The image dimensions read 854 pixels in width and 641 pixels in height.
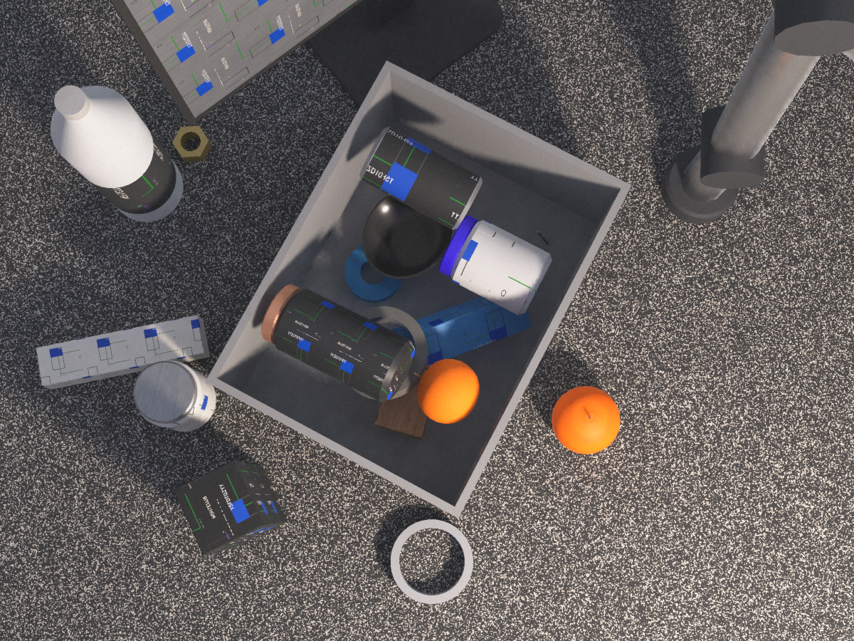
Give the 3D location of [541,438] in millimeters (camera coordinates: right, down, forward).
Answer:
(136, 140, 1367)

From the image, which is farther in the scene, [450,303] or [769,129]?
[450,303]

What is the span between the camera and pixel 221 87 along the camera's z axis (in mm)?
1248

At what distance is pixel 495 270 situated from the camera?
125.6 centimetres

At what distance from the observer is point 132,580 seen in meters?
1.341

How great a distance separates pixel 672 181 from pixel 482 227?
26.5 cm

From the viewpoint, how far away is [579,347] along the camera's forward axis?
4.539 ft

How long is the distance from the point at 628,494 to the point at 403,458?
0.269 m

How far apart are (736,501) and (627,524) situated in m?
0.132

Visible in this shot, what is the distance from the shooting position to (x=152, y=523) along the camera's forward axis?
135.1 cm

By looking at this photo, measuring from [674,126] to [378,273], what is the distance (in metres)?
0.409

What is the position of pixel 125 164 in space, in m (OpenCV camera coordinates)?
(-0.315, -0.163, 1.204)

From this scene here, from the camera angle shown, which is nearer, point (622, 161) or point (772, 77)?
point (772, 77)

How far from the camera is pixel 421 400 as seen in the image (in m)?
1.232

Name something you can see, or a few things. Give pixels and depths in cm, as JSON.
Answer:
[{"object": "jar", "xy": [174, 396], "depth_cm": 125.8}]

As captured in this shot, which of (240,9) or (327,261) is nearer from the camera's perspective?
(240,9)

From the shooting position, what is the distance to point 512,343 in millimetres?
1381

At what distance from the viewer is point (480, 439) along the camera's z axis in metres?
1.364
